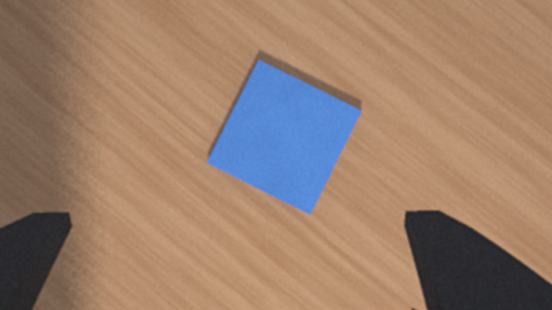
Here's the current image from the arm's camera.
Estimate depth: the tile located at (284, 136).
Around 30.8 cm.

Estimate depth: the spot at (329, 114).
Around 30.7 cm.

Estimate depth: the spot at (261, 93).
Around 30.9 cm.

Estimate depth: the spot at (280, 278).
Around 31.3 cm.

